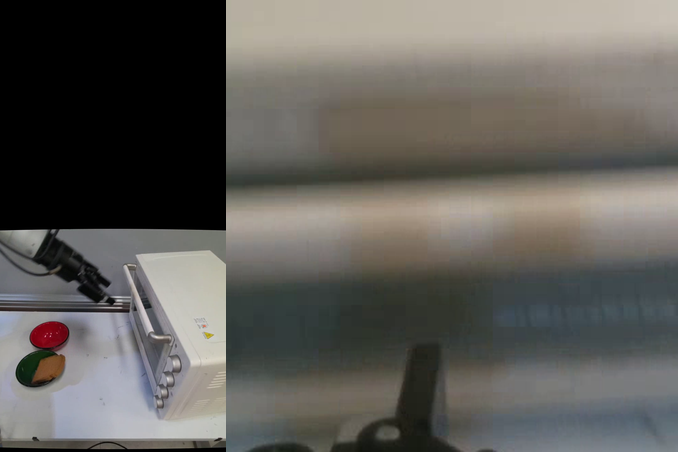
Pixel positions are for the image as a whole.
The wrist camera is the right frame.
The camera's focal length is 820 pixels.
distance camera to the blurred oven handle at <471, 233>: 11 inches
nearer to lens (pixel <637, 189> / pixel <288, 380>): pixel <637, 189>
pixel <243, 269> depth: 11 inches
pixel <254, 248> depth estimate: 11 inches
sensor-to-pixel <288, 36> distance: 11 inches
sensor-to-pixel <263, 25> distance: 11 inches
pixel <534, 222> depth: 11 inches
